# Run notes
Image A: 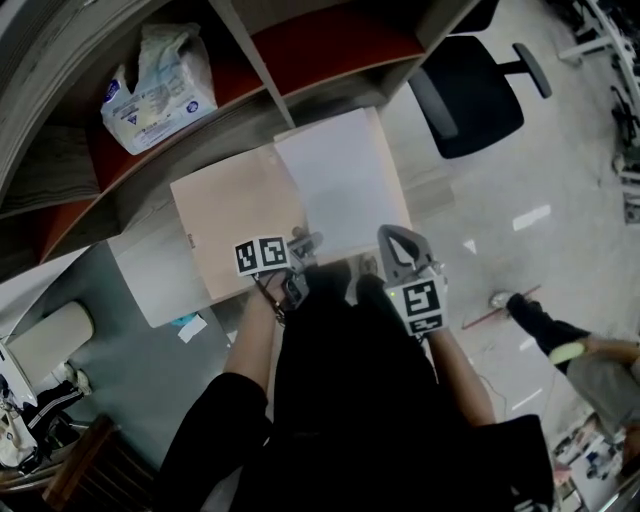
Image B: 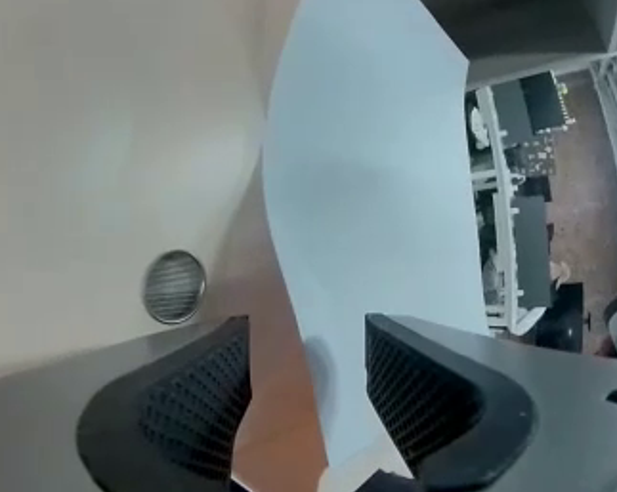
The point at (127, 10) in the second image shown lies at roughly 7.8 cm from the camera.
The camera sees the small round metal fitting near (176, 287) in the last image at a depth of 10.8 cm.
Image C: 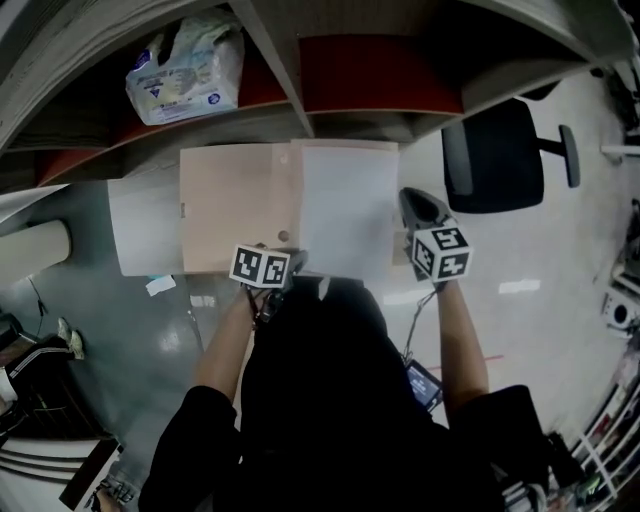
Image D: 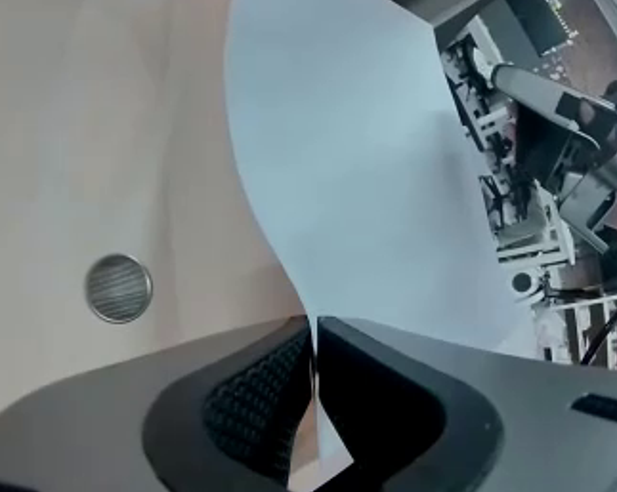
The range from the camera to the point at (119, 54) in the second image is 8.1 cm.
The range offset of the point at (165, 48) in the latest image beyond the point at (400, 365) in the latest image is 5.4 cm.
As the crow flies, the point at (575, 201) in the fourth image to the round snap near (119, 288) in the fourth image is 32.4 cm.
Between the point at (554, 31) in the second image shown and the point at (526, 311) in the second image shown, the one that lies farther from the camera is the point at (526, 311) in the second image shown.
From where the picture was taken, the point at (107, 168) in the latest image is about 11.2 cm away.
